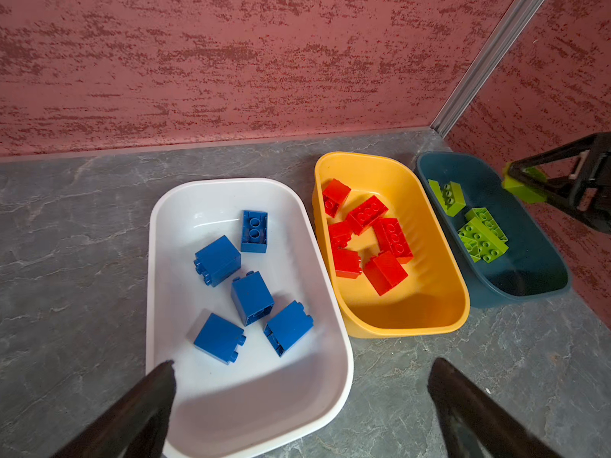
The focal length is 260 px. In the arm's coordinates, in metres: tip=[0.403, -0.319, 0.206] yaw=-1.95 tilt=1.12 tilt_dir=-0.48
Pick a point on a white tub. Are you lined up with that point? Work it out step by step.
White tub: at (245, 406)
Going straight down, the gripper lands at: (257, 413)
Error right in the image ~ -0.012 m
Error up in the image ~ 0.005 m
Image right, in the arm's axes = (cos(yaw), sin(yaw)) = (cos(-1.95), sin(-1.95)) = (-0.370, -0.929)
Image up, in the arm's axes = (-sin(yaw), cos(yaw)) = (0.929, -0.370)
Move = error right * image right + error up * image up = -0.012 * (-0.370, -0.929) + 0.005 * (0.929, -0.370) = (0.009, 0.009) m
Target = tip + move = (0.403, -0.319) + (0.009, 0.009) = (0.412, -0.310) m
Length of the move = sqrt(0.009**2 + 0.009**2) = 0.013 m
Lined up (within 0.02 m)? 0.013 < 0.02, so yes
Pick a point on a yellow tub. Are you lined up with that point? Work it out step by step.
Yellow tub: at (424, 307)
Going straight down, the gripper lands at: (257, 413)
Error right in the image ~ 0.204 m
Error up in the image ~ 0.106 m
Image right, in the arm's axes = (cos(yaw), sin(yaw)) = (cos(-1.95), sin(-1.95)) = (-0.370, -0.929)
Image up, in the arm's axes = (-sin(yaw), cos(yaw)) = (0.929, -0.370)
Move = error right * image right + error up * image up = 0.204 * (-0.370, -0.929) + 0.106 * (0.929, -0.370) = (0.023, -0.229) m
Target = tip + move = (0.403, -0.319) + (0.023, -0.229) = (0.426, -0.548) m
Length of the move = sqrt(0.023**2 + (-0.229)**2) = 0.230 m
Lined up (within 0.02 m)? 0.230 >= 0.02, so no
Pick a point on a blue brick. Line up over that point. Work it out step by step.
Blue brick: at (291, 323)
Going straight down, the gripper lands at: (257, 413)
Error right in the image ~ 0.025 m
Error up in the image ~ 0.069 m
Image right, in the arm's axes = (cos(yaw), sin(yaw)) = (cos(-1.95), sin(-1.95)) = (-0.370, -0.929)
Image up, in the arm's axes = (-sin(yaw), cos(yaw)) = (0.929, -0.370)
Move = error right * image right + error up * image up = 0.025 * (-0.370, -0.929) + 0.069 * (0.929, -0.370) = (0.055, -0.049) m
Target = tip + move = (0.403, -0.319) + (0.055, -0.049) = (0.458, -0.368) m
Length of the move = sqrt(0.055**2 + (-0.049)**2) = 0.074 m
Lined up before moving (within 0.02 m)? 0.074 >= 0.02, so no
